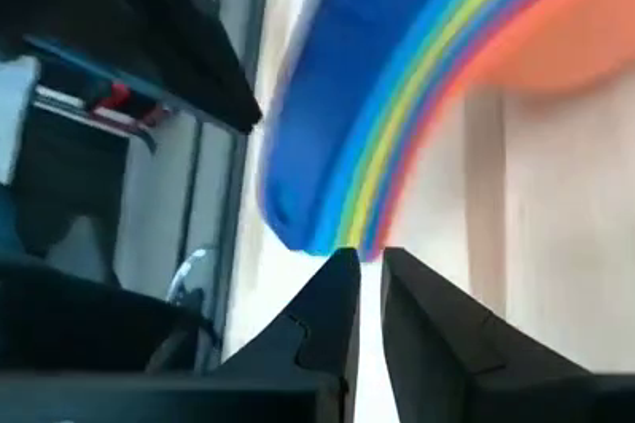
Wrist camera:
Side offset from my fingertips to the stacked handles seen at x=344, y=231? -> left by 0.5cm
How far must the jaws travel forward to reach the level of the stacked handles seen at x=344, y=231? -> 2.5cm
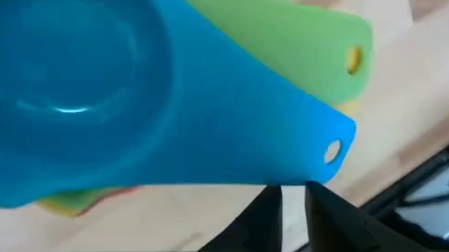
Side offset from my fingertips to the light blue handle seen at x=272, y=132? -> left by 0.8cm
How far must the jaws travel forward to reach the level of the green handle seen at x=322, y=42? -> 1.8cm
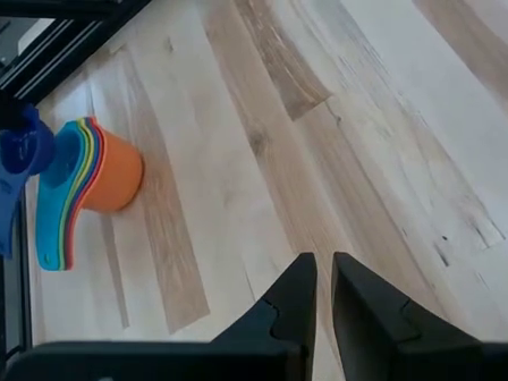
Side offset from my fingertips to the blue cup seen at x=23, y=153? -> left by 23.7cm
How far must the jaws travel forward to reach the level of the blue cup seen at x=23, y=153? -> 20.8cm
